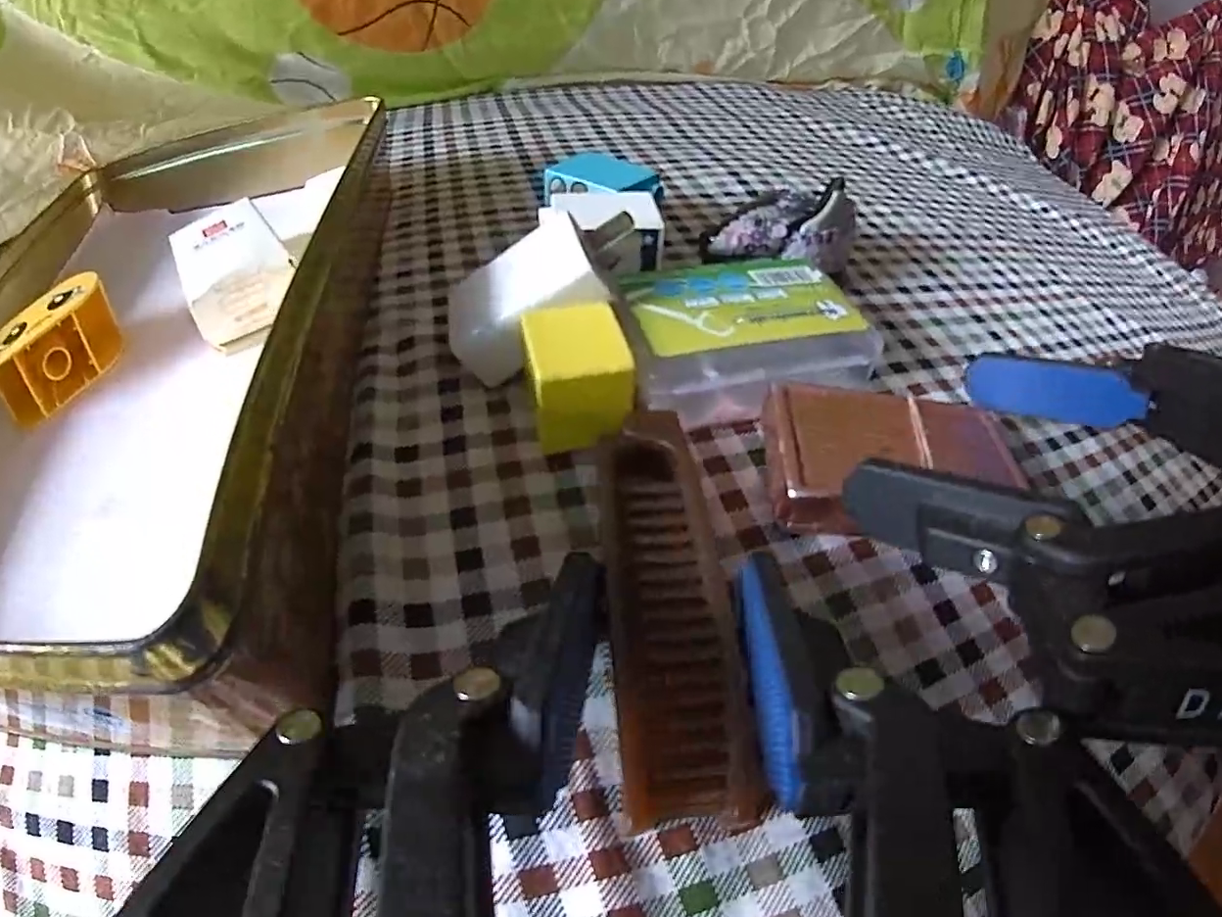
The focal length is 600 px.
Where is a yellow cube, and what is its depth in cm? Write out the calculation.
Location: (576, 349)
Endpoints: (531, 384), (633, 365)
Apparent size = √((633 - 531)² + (384 - 365)²) = 104 px
Real size ≈ 2.5 cm
Depth = focal length × real size / apparent size = 600 × 2.5 / 104 = 14.4 cm
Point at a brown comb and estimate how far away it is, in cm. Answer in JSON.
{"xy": [689, 751], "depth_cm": 9.6}
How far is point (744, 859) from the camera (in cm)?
9.0
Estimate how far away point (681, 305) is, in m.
0.172
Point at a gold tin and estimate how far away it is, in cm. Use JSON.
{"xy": [244, 650], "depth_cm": 7.3}
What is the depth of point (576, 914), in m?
0.079
